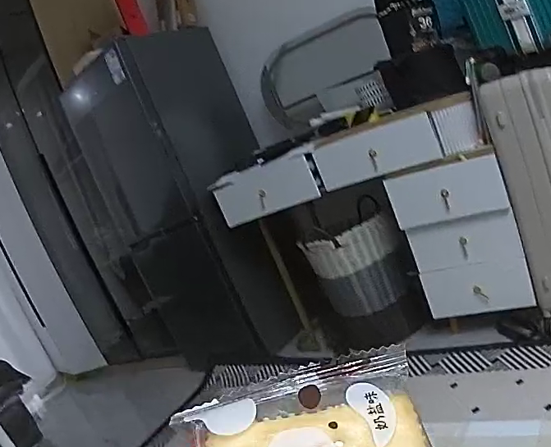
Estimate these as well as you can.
Looking through the camera, the spot at pixel 184,324 is about 8.8 feet away.
Relative to the camera, the spot at pixel 47,20 sits at a depth of 8.4 feet.
The segment joining the spot at pixel 447,351 and the spot at pixel 176,52 has a length of 6.2 feet.
In camera coordinates, the spot at pixel 213,300 has a depth of 8.1 feet.
The spot at pixel 163,440 lies at roughly 6.9 feet from the camera.
